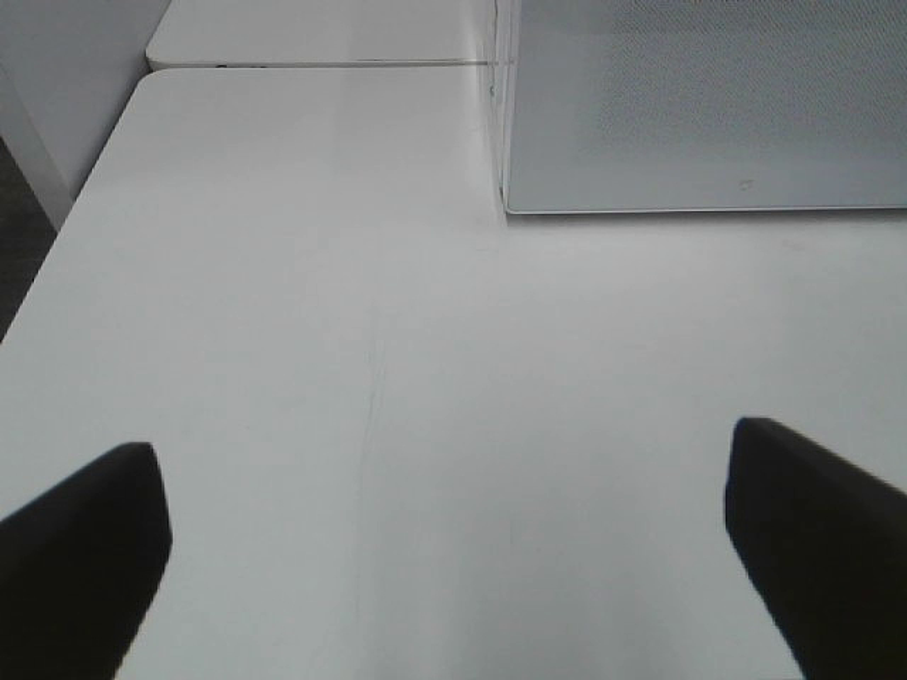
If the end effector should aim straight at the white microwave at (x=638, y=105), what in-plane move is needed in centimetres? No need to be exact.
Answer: 13 cm right / 3 cm up
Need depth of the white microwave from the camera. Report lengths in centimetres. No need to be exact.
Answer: 48 cm
